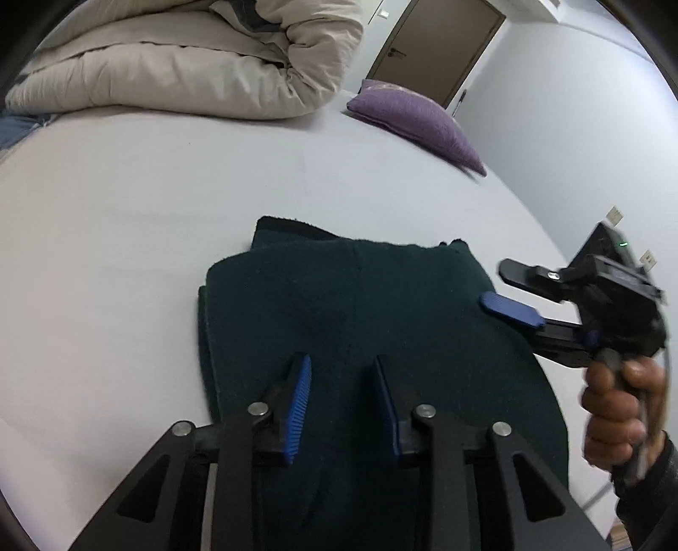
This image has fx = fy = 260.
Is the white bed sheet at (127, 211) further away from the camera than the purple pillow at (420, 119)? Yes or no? no
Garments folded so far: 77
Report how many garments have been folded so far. 77 garments
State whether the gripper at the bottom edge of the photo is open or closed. Open
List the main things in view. Dark green cloth item, beige bedding, purple cushion, white sheet, door, hand-held gripper, hand
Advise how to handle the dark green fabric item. Pinch the fabric gently at an edge and lift slowly so it doesn't bunch up.
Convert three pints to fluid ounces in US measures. Three US pints are 48 US fluid ounces.
